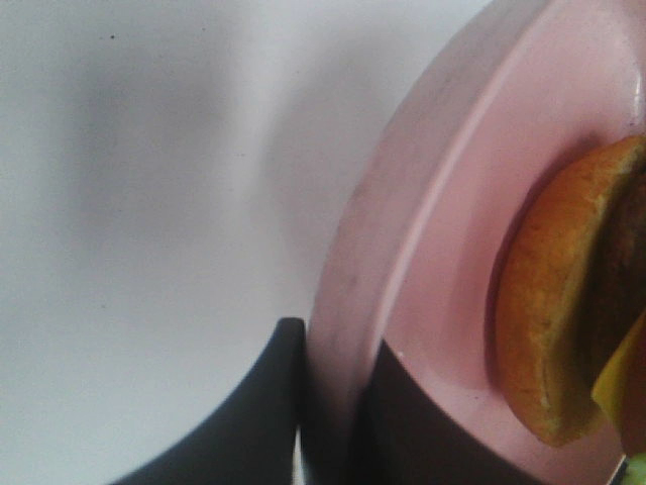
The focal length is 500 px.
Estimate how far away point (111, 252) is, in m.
0.151
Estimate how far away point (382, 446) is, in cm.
7.0
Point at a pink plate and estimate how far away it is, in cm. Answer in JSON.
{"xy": [435, 233], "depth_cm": 13.1}
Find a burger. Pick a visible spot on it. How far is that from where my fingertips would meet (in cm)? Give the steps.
Where the fingertips would meet: pixel (324, 355), depth ~ 12.0 cm
Burger: pixel (550, 314), depth ~ 13.9 cm
Forward = object depth - fingertip depth = 13.9 - 12.0 = 1.9 cm
Right of the fingertips ~ 6.2 cm
Down from the fingertips ~ -0.7 cm
Distance = sqrt(forward**2 + right**2 + down**2) = sqrt(1.9**2 + 6.2**2 + (-0.7)**2) = 6.5 cm
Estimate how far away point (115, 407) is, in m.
0.160
